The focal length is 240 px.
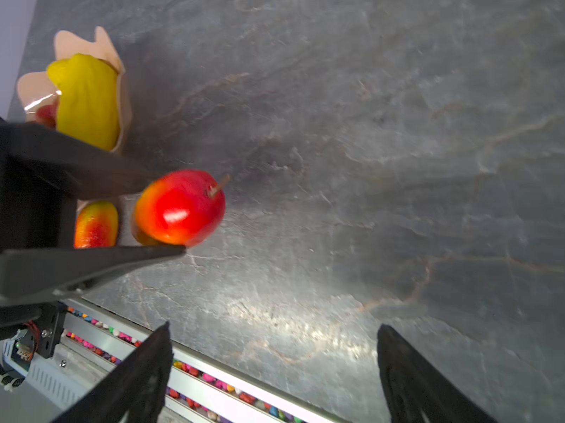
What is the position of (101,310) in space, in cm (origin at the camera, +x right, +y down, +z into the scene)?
(-24.7, 12.6, 31.7)

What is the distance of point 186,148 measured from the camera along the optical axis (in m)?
0.293

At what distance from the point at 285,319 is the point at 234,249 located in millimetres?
83

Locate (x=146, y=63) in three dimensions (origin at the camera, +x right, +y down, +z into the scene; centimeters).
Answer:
(-20.4, -20.7, 34.0)

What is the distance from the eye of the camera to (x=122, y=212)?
0.318 m

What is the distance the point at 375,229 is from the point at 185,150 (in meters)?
0.236

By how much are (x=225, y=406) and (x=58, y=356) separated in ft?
0.895

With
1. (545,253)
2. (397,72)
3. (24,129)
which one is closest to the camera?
(24,129)

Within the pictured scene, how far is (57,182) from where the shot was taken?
0.138 m

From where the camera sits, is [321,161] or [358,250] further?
[321,161]

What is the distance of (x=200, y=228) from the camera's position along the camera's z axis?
0.137 metres

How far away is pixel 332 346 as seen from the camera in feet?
0.691

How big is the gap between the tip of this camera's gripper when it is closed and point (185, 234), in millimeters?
74

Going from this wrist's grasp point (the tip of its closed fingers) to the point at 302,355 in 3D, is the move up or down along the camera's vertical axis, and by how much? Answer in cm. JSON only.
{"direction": "down", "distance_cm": 7.3}

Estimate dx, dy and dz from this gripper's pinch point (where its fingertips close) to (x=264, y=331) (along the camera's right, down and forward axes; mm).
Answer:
(-13, 62, 137)

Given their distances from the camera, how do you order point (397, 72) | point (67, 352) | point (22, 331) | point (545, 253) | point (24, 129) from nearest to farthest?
point (24, 129) → point (545, 253) → point (397, 72) → point (67, 352) → point (22, 331)

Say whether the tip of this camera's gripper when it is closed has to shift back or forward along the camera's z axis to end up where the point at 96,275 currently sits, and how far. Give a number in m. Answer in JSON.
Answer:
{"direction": "forward", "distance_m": 0.020}

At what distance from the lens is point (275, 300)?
0.761 ft

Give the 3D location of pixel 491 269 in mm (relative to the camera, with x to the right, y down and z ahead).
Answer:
(152, 39, 180)

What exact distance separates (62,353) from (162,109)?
0.350 metres

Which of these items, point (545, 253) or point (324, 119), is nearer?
point (545, 253)

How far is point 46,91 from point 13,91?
0.276 meters

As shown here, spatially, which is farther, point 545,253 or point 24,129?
point 545,253

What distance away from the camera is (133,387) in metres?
0.072

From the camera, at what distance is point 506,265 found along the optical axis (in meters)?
0.178

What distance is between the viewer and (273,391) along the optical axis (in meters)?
0.227

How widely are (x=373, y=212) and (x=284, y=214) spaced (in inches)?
3.26
